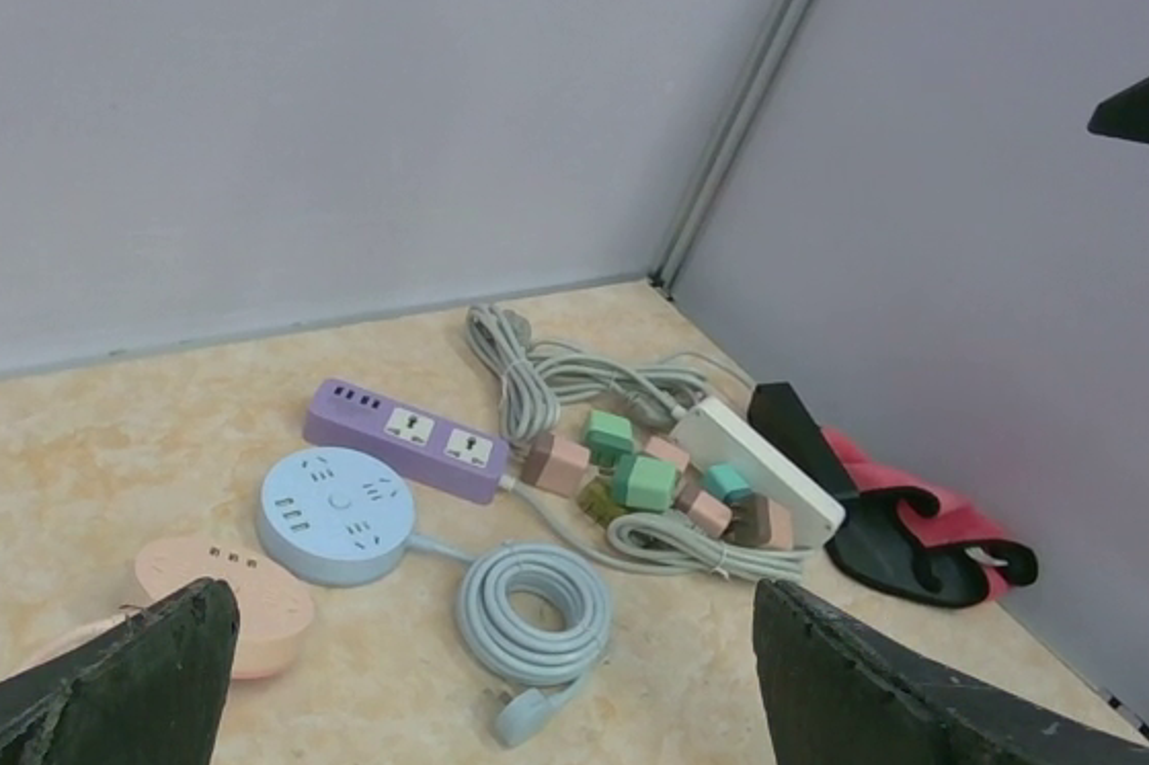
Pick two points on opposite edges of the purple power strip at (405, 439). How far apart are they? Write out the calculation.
True size ≈ 15.8 cm
Edge pixels: (310, 405), (503, 475)
Apparent size = √((503 - 310)² + (475 - 405)²) = 205 px
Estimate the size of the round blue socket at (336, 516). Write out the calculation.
True size ≈ 10.6 cm
Edge pixels: (259, 516), (413, 516)
Apparent size = 413 - 259 = 154 px
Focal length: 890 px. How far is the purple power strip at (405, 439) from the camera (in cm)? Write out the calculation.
Distance = focal length × true size / apparent size = 890 × 15.8 / 205 = 68.6 cm
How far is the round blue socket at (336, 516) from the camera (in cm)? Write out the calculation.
Distance = focal length × true size / apparent size = 890 × 10.6 / 154 = 61.3 cm
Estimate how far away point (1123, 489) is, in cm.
78.0
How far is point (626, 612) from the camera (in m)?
0.667
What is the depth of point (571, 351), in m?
0.816
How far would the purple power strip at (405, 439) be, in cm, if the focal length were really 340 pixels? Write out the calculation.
Distance = focal length × true size / apparent size = 340 × 15.8 / 205 = 26.2 cm
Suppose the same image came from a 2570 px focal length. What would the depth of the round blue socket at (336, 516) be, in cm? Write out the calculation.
Distance = focal length × true size / apparent size = 2570 × 10.6 / 154 = 176.9 cm
